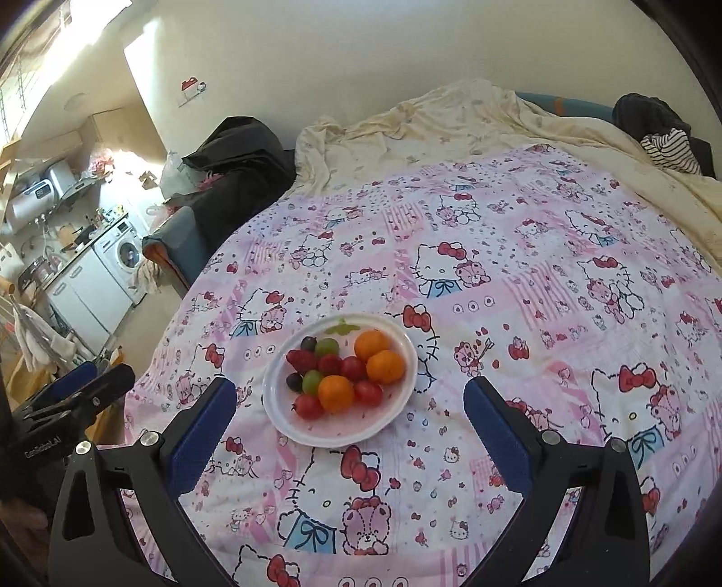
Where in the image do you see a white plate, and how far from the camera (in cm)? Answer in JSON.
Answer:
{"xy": [289, 424], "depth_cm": 30.1}

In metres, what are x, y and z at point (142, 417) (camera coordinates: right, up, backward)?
(-0.350, -0.198, -0.343)

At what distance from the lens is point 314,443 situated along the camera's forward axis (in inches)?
10.42

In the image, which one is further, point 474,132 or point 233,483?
point 474,132

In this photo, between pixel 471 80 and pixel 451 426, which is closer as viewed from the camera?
pixel 451 426

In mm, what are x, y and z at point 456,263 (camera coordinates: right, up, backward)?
(170, 59, -417)

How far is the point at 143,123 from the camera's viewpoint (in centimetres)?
196.6

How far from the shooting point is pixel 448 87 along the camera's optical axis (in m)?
1.110

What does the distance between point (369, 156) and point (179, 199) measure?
80.3 centimetres

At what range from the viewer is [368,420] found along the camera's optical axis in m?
0.292

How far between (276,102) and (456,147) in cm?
103.5

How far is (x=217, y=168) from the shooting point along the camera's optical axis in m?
1.068

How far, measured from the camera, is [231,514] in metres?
0.213

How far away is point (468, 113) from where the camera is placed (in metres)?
1.061

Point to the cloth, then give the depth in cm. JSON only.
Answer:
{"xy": [518, 270], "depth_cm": 35.2}

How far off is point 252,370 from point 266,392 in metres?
0.072

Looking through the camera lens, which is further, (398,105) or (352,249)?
(398,105)

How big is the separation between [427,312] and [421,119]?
4.011ft

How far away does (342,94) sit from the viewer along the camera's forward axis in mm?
1242
